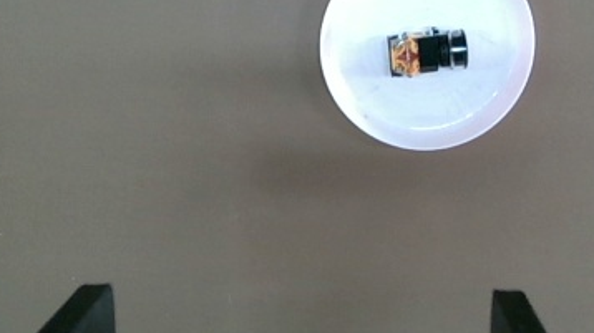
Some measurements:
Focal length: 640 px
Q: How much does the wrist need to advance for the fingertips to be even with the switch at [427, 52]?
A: 38.3 cm.
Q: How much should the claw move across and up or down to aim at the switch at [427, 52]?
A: Right 7.9 cm, up 3.2 cm.
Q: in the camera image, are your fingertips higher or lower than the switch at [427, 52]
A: Lower.
